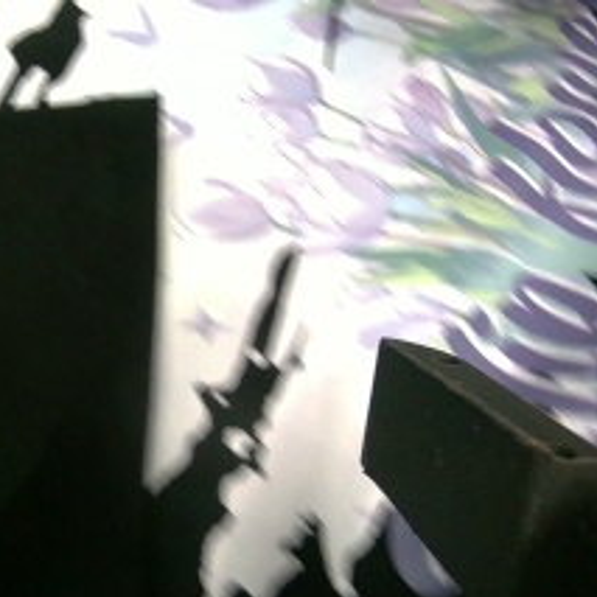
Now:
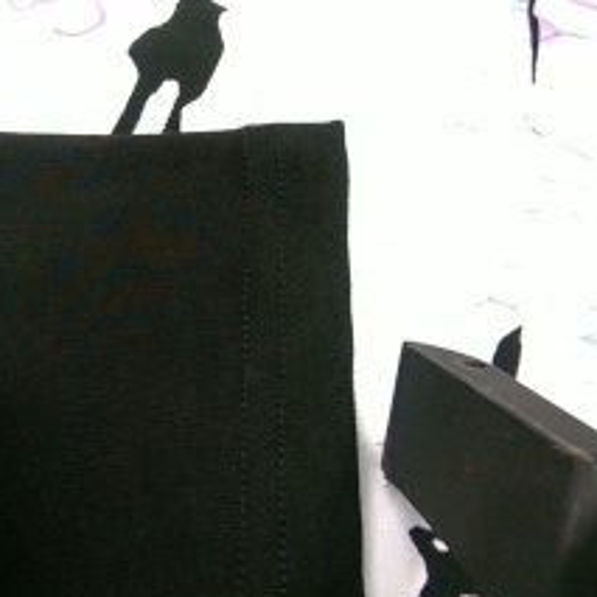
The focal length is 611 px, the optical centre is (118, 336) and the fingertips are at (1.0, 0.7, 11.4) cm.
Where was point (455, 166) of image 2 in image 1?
[256, 130]
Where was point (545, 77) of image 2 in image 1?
[337, 64]
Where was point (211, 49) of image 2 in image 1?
[70, 41]
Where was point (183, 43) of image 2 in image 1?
[51, 39]
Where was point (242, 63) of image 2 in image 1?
[96, 53]
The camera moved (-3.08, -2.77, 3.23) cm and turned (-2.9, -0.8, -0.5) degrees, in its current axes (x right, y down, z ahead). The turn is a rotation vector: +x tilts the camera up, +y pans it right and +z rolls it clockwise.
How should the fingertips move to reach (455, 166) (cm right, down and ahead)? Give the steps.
In image 1: (256, 130)
Lens distortion: small
Without the rotation = (256, 130) rotated by (2.9, 0.8, 0.5) degrees = (270, 95)
Disparity in x = 270 - 455 = -185 px
Pixels from centre = 270 - 118 = 152 px
Depth = (focal length * move right - pixels from centre * move ahead) / disparity = (611 * (-3.08) - 152 * 3.23) / (-185) = (-1881.88 - 490.96) / (-185) = -2372.84 / (-185) = 12.8 cm
Right of the camera = (x - centre x) * depth / focal length = (455 - 118) * 12.8 / 611 = 7.1 cm
Down from the camera = (y - centre y) * depth / focal length = (166 - 336) * 12.8 / 611 = -3.6 cm
From the fingertips = (right, down, depth) - fingertips = (7.1, -3.6, 12.8) - (1.0, 0.7, 11.4) = (6.1, -4.3, 1.4) cm
Between the fingers? no
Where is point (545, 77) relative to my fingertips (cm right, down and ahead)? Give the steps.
In image 1: (337, 64)
Lens distortion: small
Without the rotation = (337, 64) rotated by (2.9, 0.8, 0.5) degrees = (355, 27)
Disparity in x = 355 - 545 = -190 px
Pixels from centre = 355 - 118 = 237 px
Depth = (focal length * move right - pixels from centre * move ahead) / disparity = (611 * (-3.08) - 237 * 3.23) / (-190) = (-1881.88 - 765.51) / (-190) = -2647.39 / (-190) = 13.9 cm
Right of the camera = (x - centre x) * depth / focal length = (545 - 118) * 13.9 / 611 = 9.7 cm
Down from the camera = (y - centre y) * depth / focal length = (77 - 336) * 13.9 / 611 = -5.9 cm
From the fingertips = (right, down, depth) - fingertips = (9.7, -5.9, 13.9) - (1.0, 0.7, 11.4) = (8.7, -6.6, 2.5) cm
Between the fingers? no
